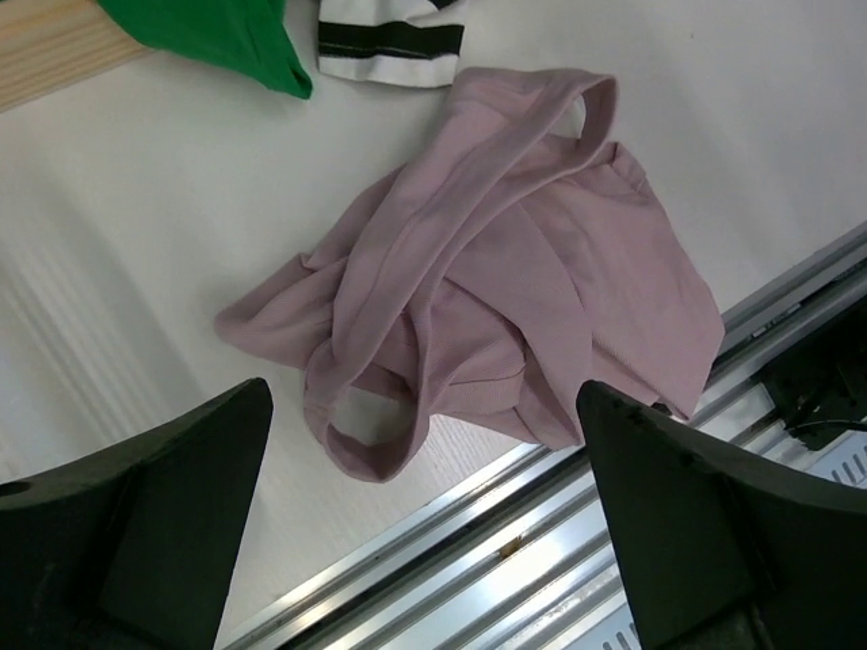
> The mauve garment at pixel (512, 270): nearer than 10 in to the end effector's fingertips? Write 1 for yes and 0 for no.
1
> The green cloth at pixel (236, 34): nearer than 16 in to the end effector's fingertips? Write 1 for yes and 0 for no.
1
